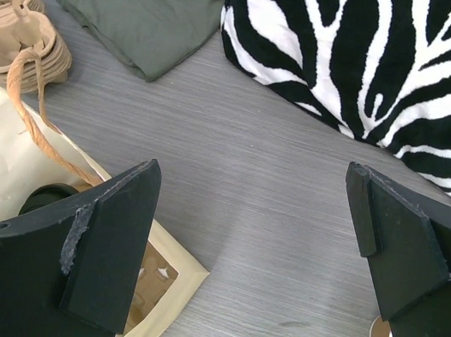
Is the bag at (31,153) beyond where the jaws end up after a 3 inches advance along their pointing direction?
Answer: yes
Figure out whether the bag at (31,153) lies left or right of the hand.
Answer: left
